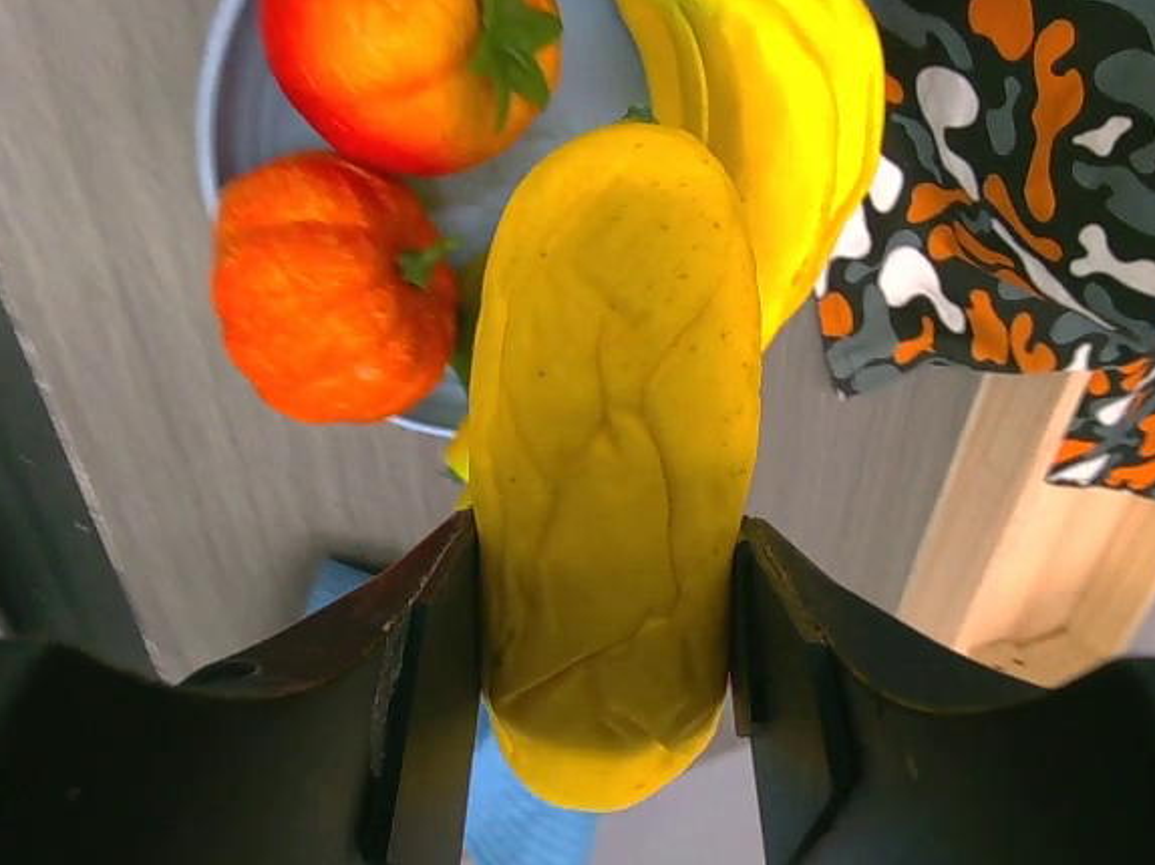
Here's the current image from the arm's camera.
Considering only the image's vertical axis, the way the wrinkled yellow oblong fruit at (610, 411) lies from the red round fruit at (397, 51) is down.
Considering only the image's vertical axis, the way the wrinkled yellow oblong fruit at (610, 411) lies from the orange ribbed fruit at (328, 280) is down.
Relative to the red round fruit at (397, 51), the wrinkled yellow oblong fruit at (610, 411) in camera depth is closer.
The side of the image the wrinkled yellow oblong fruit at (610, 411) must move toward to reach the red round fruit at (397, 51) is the left.
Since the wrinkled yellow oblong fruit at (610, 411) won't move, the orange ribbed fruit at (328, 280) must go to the right in the image to meet it.
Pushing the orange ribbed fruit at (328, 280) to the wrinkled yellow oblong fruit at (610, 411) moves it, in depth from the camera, closer
